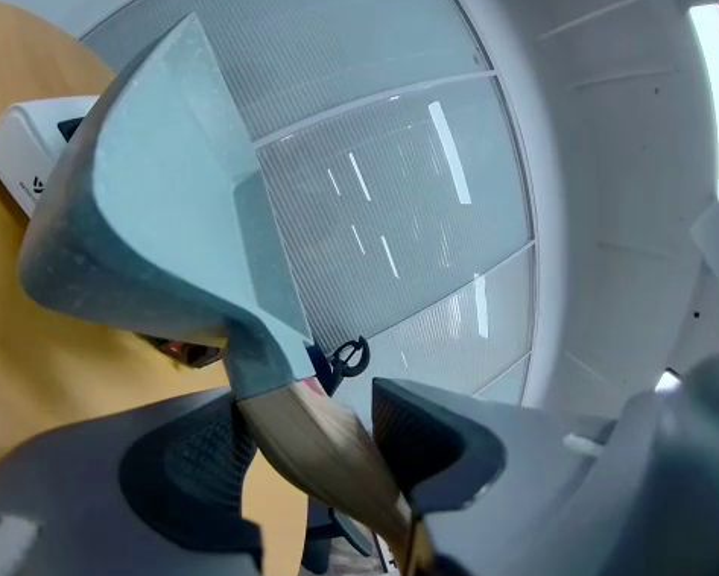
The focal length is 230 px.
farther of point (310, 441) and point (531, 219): Point (531, 219)
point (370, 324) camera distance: 1201mm
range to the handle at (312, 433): 72mm
